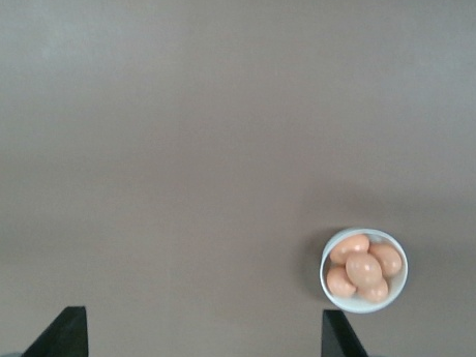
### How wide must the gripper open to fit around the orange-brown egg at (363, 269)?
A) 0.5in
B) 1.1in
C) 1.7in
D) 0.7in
C)

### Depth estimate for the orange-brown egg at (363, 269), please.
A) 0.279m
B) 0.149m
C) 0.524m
C)

